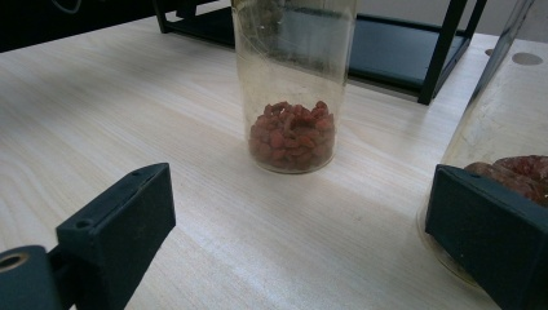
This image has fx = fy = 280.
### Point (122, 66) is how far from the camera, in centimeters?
About 33.5 centimeters.

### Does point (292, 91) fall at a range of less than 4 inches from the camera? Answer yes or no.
No.

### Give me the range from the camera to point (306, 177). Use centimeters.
About 18.4 centimeters.

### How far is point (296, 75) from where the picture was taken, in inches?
About 5.8 inches.

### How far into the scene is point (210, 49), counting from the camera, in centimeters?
About 37.5 centimeters.

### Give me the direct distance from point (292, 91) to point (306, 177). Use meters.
About 0.060 meters.

